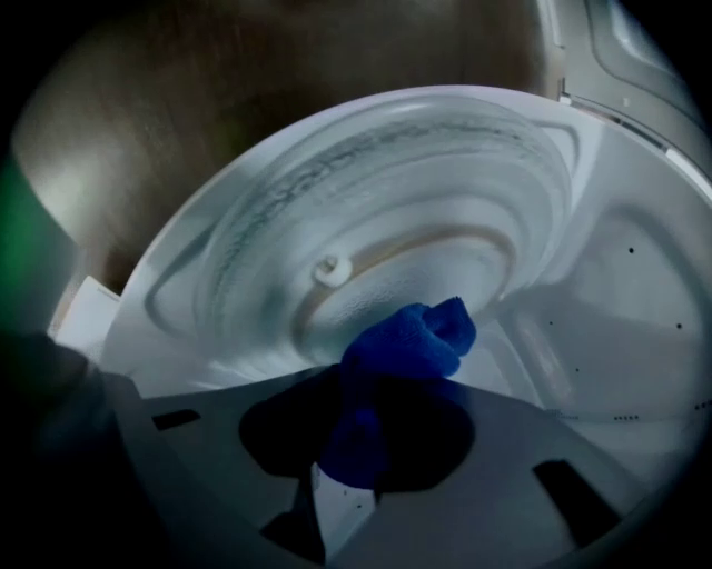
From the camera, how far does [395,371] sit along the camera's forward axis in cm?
8.9

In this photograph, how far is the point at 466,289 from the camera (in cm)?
9.9

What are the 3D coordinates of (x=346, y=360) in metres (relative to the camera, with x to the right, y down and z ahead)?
(-0.007, 0.046, 0.095)

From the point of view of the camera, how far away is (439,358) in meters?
0.08

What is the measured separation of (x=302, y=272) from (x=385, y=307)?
1.82 inches

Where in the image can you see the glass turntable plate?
(366, 179)

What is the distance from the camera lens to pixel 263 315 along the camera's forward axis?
6.3 cm

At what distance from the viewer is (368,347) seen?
3.65 inches

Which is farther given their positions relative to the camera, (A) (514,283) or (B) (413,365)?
(A) (514,283)

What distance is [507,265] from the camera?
9.2 centimetres

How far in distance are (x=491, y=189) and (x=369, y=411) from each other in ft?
0.41

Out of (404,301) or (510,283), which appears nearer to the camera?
(404,301)

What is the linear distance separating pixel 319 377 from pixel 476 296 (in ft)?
0.40

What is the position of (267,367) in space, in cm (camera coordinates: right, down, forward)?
(-5.7, 5.2, 9.0)

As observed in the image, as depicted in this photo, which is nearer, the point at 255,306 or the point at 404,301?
the point at 255,306

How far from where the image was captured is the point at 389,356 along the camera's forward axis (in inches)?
3.54

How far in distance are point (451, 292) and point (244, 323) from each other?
0.11m

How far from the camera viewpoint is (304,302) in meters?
0.07
